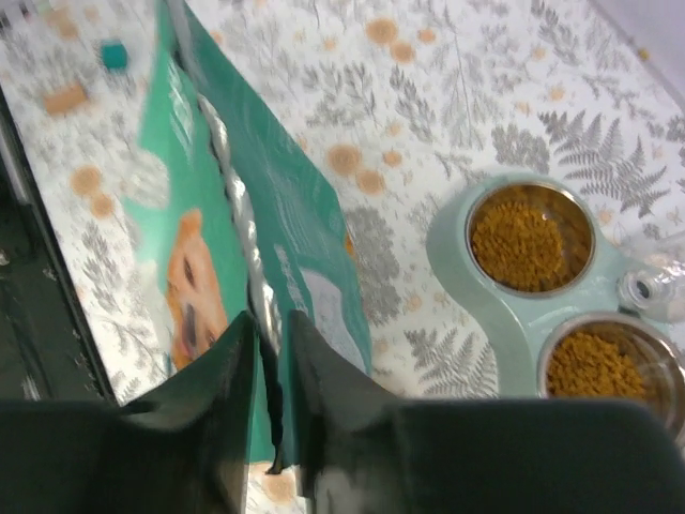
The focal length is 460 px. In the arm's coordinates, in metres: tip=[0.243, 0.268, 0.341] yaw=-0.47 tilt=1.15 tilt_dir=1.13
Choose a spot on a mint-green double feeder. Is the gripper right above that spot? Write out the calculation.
Mint-green double feeder: at (526, 320)
Going straight down, the gripper lands at: (298, 370)
Offset right in the picture ≈ 0.210 m
Offset up in the picture ≈ 0.039 m
Picture right, in the arm's axes = (cos(yaw), sin(yaw)) = (cos(-0.47), sin(-0.47)) = (0.892, -0.453)
Picture up, in the arm's axes = (-sin(yaw), cos(yaw)) = (0.453, 0.892)
Move = offset right × picture right + offset up × picture up = 0.210 × (0.892, -0.453) + 0.039 × (0.453, 0.892) = (0.205, -0.060) m
New position = tip + move = (0.243, 0.268) + (0.205, -0.060) = (0.448, 0.208) m
Length of the move = √(0.205² + (-0.060)²) = 0.214 m
Lined up (within 0.02 m)? 0.214 ≥ 0.02, so no
